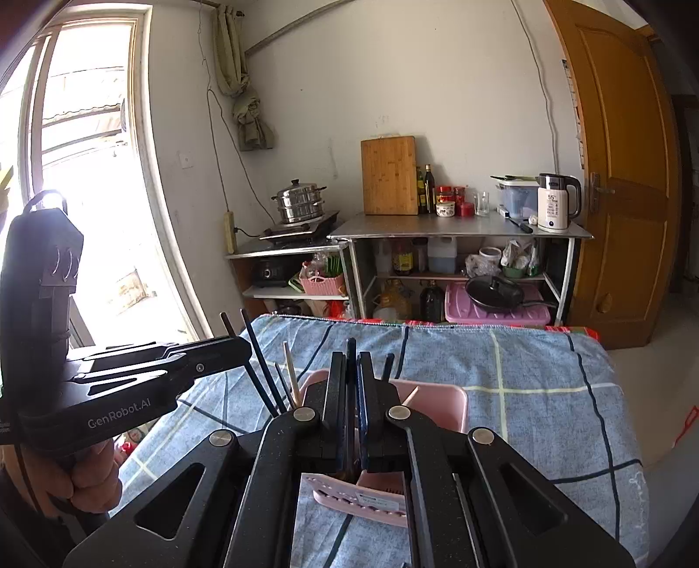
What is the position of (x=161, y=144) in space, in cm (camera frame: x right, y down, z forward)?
(-90.7, -72.4, 92.4)

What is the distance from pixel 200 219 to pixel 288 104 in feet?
2.94

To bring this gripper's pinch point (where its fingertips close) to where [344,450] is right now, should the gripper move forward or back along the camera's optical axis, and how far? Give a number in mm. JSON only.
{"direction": "back", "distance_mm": 60}

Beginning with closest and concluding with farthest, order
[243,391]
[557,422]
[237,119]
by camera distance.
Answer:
[557,422], [243,391], [237,119]

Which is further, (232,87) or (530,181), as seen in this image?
(232,87)

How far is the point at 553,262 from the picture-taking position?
110.9cm

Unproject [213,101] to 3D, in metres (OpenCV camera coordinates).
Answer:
(-0.778, -1.115, 1.116)

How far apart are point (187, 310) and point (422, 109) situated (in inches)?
65.97

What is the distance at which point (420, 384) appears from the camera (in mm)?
220

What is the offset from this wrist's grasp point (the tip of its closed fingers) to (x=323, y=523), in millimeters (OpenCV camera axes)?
(-27, 217, 85)

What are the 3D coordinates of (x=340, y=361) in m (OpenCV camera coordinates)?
(-0.003, 0.028, 0.109)

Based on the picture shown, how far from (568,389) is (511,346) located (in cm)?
13.6

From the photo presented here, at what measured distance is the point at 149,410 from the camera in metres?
0.08

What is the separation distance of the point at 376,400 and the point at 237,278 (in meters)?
1.55

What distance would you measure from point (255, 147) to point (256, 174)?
0.18 meters

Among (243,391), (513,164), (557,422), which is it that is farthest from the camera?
(513,164)

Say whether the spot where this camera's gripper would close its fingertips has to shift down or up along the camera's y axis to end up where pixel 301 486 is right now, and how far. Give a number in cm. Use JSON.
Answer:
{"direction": "down", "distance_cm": 19.9}

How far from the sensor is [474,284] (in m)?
1.22

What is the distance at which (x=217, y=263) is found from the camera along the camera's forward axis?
4.461ft

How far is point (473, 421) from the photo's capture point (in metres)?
0.30

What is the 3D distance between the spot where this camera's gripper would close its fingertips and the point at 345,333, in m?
0.41

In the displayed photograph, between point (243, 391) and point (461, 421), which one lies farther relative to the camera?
point (243, 391)

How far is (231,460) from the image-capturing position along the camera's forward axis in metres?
0.06

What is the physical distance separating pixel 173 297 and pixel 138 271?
273.9 cm

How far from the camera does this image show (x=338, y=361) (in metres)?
0.11

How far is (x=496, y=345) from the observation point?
0.41 m

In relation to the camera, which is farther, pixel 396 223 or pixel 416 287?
pixel 416 287
